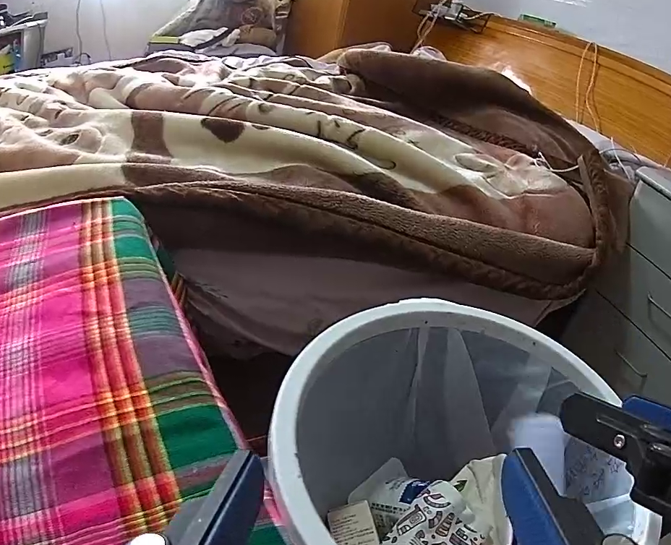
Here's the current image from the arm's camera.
(1) Estimate how far pixel (191, 165) lies from pixel (281, 254) in the physical scene. Use inches. Format: JSON
Solution: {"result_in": 7.8}
(2) Taking depth into account, what's the distance between pixel (451, 90) and pixel (667, 424), in inches? Format: JSON
Solution: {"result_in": 41.1}
(3) Given pixel (451, 90) and pixel (183, 241), return the one farther from the camera. Format: JSON
Solution: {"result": "pixel (451, 90)"}
(4) Nearer to camera: pixel (43, 189), or pixel (125, 250)? Format: JSON
Solution: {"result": "pixel (125, 250)"}
(5) How far off is pixel (125, 250) from pixel (183, 241), in inches? Format: JSON
Solution: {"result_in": 5.7}
(6) Give me the range from the camera to pixel (281, 254). Use inches. Format: JSON
Solution: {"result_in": 20.5}
(7) For pixel (191, 165) and pixel (667, 424), whose distance to the camera is larger? Format: JSON
Solution: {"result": "pixel (191, 165)"}
